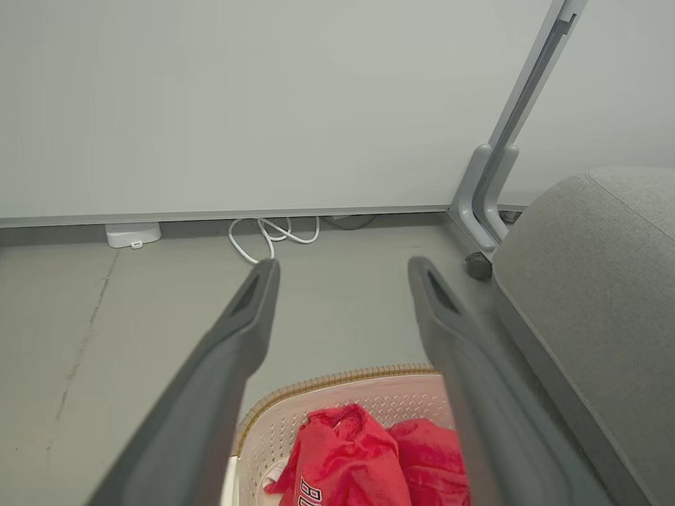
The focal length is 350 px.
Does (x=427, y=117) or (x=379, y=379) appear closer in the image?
(x=379, y=379)

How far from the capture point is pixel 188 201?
2.114 ft

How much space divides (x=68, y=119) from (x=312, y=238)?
465 mm

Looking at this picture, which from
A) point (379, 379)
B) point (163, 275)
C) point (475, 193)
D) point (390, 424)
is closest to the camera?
point (379, 379)

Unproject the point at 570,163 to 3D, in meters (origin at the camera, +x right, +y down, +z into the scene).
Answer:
(0.591, -0.227, 0.821)

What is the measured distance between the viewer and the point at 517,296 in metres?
0.541

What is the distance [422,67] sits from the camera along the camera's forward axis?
57.3 cm

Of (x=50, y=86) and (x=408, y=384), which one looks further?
(x=50, y=86)

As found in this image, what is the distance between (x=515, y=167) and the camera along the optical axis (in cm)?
79.9

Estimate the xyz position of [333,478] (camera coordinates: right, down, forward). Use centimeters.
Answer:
(-0.3, 20.9, 32.0)

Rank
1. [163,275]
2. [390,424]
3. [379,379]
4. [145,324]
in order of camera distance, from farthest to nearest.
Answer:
[163,275] > [145,324] > [390,424] > [379,379]

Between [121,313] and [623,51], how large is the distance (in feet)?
3.480

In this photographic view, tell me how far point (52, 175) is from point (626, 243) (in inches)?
32.55

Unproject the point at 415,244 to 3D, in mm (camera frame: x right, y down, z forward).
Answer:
(190, -19, 813)

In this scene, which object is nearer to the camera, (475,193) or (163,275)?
(163,275)

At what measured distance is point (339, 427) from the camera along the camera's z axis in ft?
1.206

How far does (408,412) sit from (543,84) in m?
0.672

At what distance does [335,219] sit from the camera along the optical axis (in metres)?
0.838

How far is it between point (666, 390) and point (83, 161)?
2.729 ft

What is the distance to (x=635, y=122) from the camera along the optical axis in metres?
0.762

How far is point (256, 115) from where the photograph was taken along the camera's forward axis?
565 mm

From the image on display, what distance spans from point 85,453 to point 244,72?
55.2cm

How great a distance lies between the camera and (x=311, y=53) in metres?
0.518
